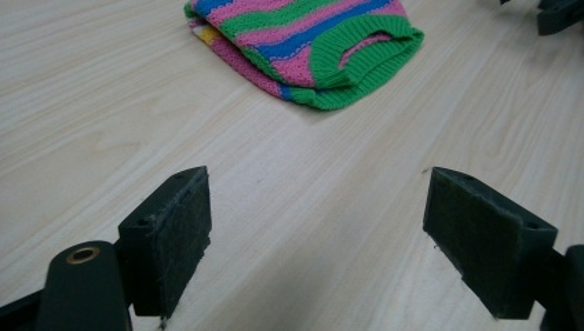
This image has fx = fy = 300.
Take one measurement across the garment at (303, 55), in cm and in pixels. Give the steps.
True size ≈ 15.7 cm
Endpoints: (219, 55), (412, 55)
Size in the image = 412 − 219 = 193 px
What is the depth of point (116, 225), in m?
0.14
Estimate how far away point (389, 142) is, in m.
0.20
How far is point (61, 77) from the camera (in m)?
0.19
